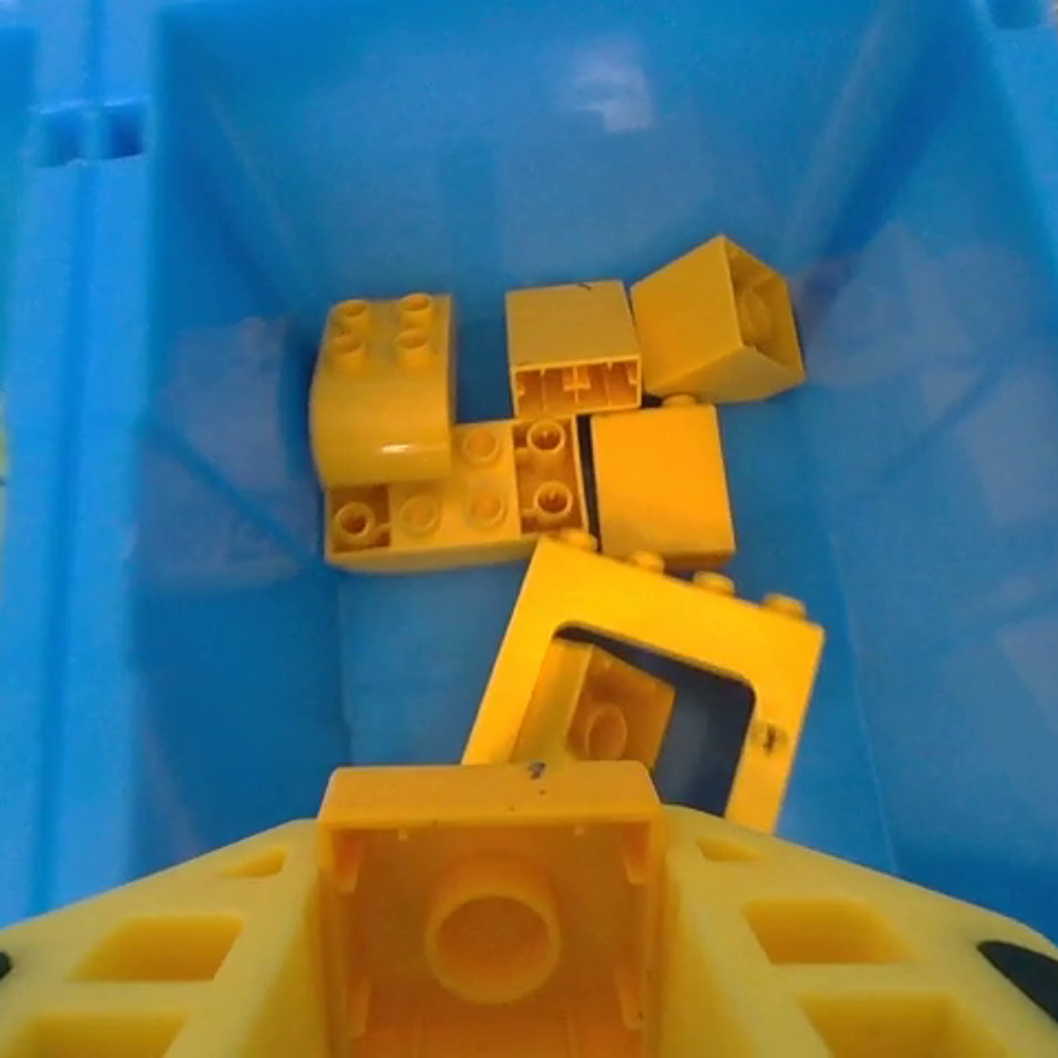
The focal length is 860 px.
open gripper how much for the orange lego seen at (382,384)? 3.3 cm
